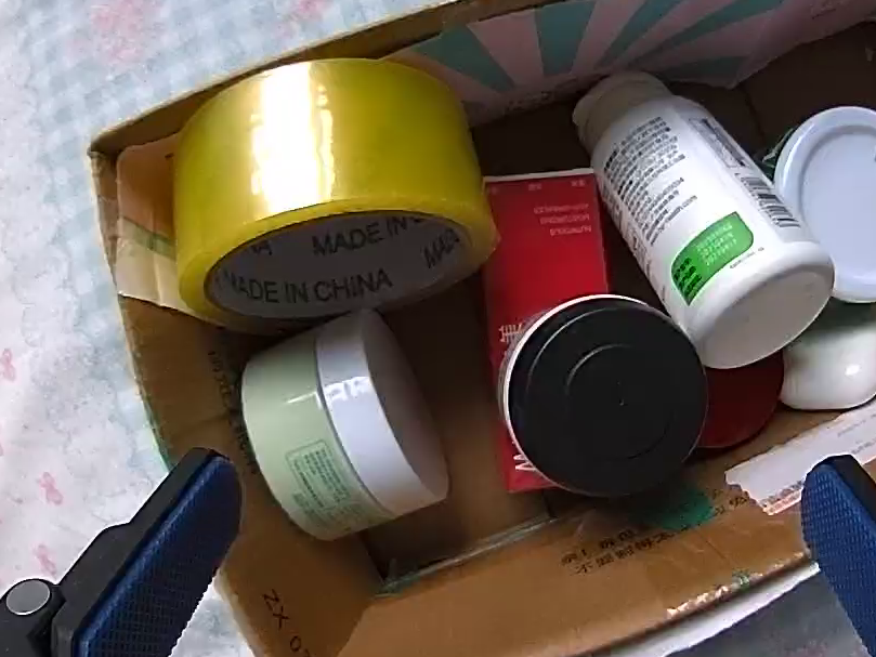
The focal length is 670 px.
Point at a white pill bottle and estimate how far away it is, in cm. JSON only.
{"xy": [704, 219], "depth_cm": 18.1}
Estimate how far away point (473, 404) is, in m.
0.246
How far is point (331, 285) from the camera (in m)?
0.202
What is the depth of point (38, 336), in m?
0.243
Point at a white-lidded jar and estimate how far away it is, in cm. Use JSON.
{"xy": [855, 202], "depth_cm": 21.2}
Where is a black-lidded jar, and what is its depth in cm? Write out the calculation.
Position in the image: (606, 392)
Edges: (567, 302), (644, 494)
Size in pixels = sqrt((644 - 567)^2 + (494 - 302)^2) = 207 px
Physical size ≈ 5.5 cm
Depth = focal length * physical size / size in pixels = 670 * 5.5 / 207 = 17.8 cm
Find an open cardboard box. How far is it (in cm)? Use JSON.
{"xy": [633, 614], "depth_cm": 15.9}
